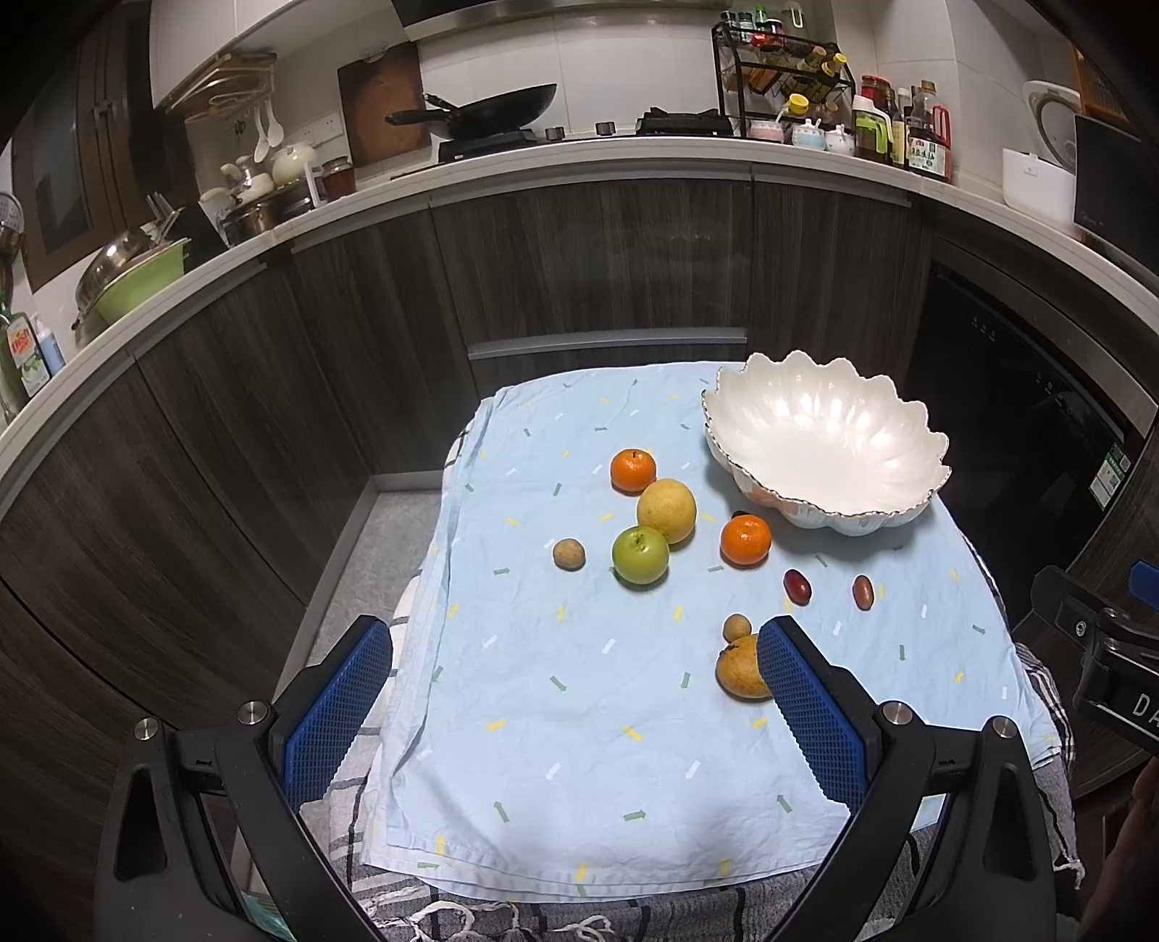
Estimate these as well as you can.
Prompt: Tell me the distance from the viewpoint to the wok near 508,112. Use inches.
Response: 27.6in

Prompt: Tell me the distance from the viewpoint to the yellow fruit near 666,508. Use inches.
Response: 14.9in

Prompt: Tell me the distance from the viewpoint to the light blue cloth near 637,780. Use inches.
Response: 10.1in

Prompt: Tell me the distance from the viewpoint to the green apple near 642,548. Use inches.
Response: 14.1in

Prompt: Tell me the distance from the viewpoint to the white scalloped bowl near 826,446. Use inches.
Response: 18.4in

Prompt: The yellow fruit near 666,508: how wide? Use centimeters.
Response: 5.4cm

